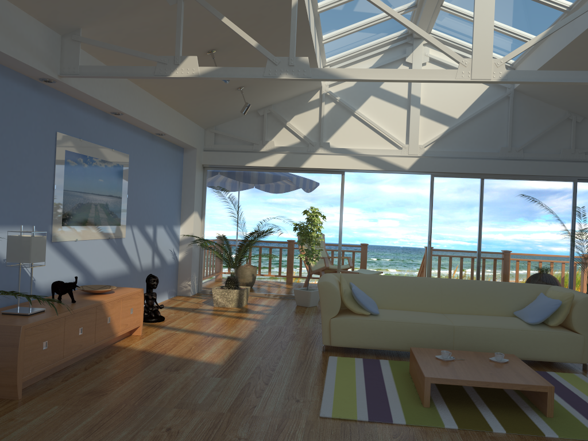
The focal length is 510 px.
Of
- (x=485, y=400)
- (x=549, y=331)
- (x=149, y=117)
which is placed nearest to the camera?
(x=485, y=400)

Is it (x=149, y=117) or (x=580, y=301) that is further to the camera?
(x=149, y=117)

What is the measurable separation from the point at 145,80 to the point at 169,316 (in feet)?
8.80

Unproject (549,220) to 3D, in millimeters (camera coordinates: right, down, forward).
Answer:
(3697, -4, 7375)

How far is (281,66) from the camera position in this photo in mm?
3801

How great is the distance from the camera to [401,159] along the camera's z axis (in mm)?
7542

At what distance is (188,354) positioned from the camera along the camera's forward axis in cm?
435

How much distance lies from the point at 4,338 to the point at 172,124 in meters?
3.91

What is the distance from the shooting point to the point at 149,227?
6413mm

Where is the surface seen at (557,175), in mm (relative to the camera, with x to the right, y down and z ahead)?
(3784, -638, 7303)

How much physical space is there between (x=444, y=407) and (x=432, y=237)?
4.48 metres

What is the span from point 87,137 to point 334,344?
3.01 metres

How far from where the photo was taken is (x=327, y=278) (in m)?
4.80

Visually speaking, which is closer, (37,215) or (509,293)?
(37,215)

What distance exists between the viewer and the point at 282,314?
6393 millimetres

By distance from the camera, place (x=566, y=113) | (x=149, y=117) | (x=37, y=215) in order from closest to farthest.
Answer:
1. (x=37, y=215)
2. (x=149, y=117)
3. (x=566, y=113)

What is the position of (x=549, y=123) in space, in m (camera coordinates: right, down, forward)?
(3.72, -1.42, 7.41)

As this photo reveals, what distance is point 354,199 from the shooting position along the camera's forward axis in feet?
46.6

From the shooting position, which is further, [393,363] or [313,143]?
[313,143]

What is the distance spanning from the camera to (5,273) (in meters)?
3.76

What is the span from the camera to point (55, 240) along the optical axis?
4378mm

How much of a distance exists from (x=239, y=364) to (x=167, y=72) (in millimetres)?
2368

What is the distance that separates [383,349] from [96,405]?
2462 mm
